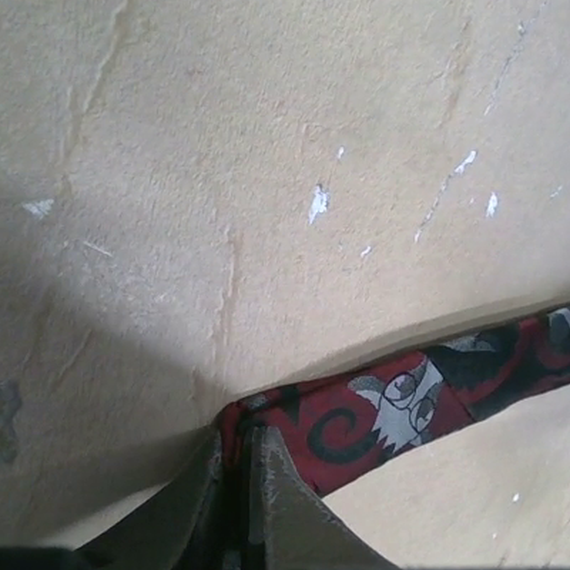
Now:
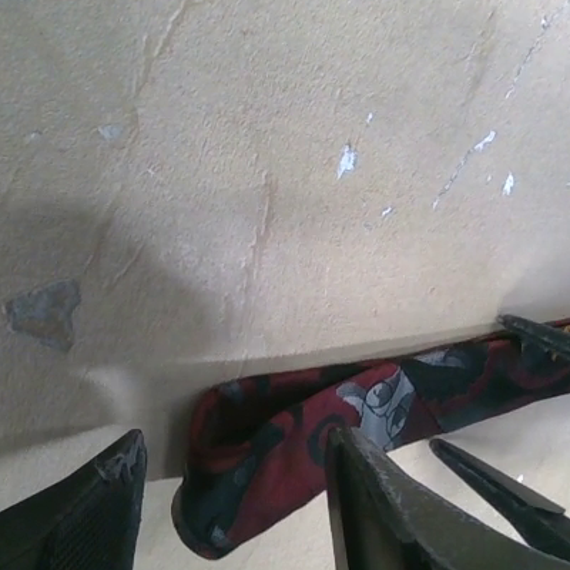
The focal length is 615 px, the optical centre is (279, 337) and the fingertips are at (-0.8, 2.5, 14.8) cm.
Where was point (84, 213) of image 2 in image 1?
[15, 304]
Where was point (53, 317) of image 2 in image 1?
out of view
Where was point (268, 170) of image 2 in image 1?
[231, 225]
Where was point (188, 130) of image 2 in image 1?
[133, 192]
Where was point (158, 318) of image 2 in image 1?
[117, 407]
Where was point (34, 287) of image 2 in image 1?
out of view
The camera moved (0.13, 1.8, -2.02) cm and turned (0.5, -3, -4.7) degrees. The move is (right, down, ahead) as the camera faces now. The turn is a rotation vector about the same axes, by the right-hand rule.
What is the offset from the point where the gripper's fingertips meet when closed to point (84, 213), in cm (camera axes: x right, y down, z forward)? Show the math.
In image 1: (15, 304)
Lens distortion: small
Without the rotation = (15, 304) rotated by (-0.5, 3, 4.7) degrees = (56, 290)
Shift in y = 290 - 213 = 77 px
Pixels from centre = 290 - 337 = -47 px
Depth = (focal length · move down - pixels from centre · move ahead) / shift = (615 · 1.8 - (-47) · (-2.02)) / 77 = (1107 - 94.94) / 77 = 1012.06 / 77 = 13.1 cm
Right of the camera = (x - centre x) · depth / focal length = (84 - 279) · 13.1 / 615 = -4.2 cm
Down from the camera = (y - centre y) · depth / focal length = (213 - 337) · 13.1 / 615 = -2.6 cm
Offset = (right, down, depth) - fingertips = (-4.2, -2.6, 13.1) - (-0.8, 2.5, 14.8) = (-3.4, -5.1, -1.7) cm
Would the fingertips close on that exact spot? no
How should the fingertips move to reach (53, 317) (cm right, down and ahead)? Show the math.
In image 1: out of view, so can't triangulate
Depth by eye ≈ 13.6 cm
Right of the camera = (x - centre x) · depth / focal length = (53 - 279) · 13.6 / 615 = -5.0 cm
Down from the camera = (y - centre y) · depth / focal length = (317 - 337) · 13.6 / 615 = -0.4 cm
Offset = (right, down, depth) - fingertips = (-5.0, -0.4, 13.6) - (-0.8, 2.5, 14.8) = (-4.2, -2.9, -1.2) cm
Would the fingertips close on that exact spot? no
